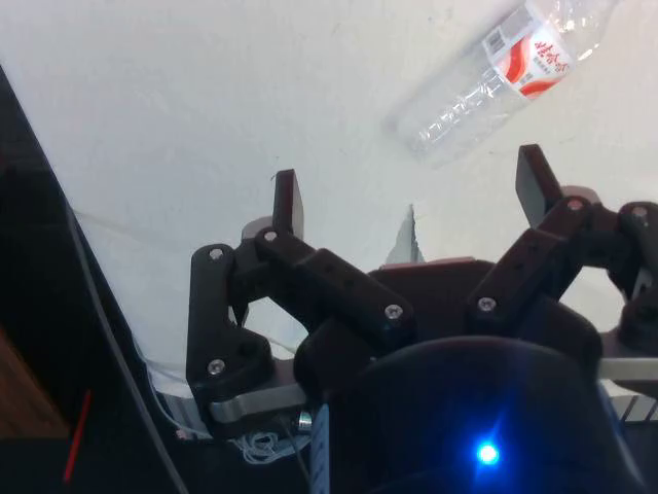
* **farther from camera (the point at (x=140, y=187) vs the bottle @ (x=505, y=77)):** The point at (x=140, y=187).
* **farther from camera (the point at (x=344, y=130) vs the point at (x=287, y=447)):** The point at (x=287, y=447).
* **farther from camera (the point at (x=155, y=245) vs the point at (x=70, y=147)):** The point at (x=155, y=245).
* **depth at the point at (x=491, y=212):** 70 cm.
* **the point at (x=615, y=164) depth value:** 65 cm.
* **the point at (x=140, y=187) to the bottle @ (x=505, y=77) dist:** 38 cm.
